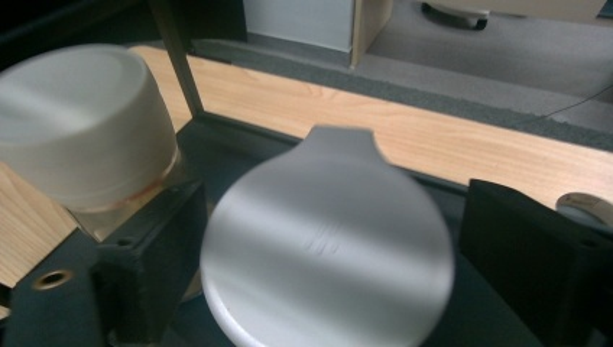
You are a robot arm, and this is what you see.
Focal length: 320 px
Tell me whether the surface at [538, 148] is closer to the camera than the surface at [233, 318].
no

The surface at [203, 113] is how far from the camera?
~34.6 cm

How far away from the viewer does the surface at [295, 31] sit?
~160.5 cm

